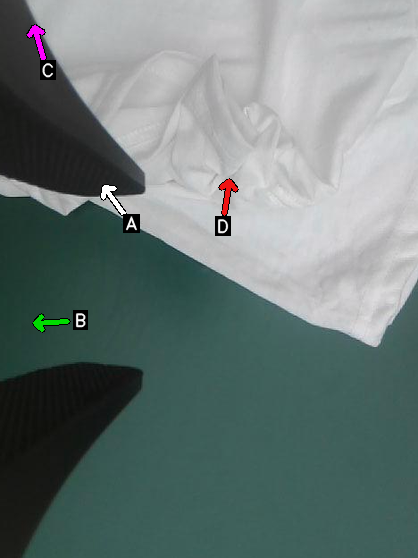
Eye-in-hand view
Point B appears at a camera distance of twenty-six centimetres.
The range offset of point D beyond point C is fifteen centimetres.
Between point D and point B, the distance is fourteen centimetres.
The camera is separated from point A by eleven centimetres.
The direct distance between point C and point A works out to four centimetres.
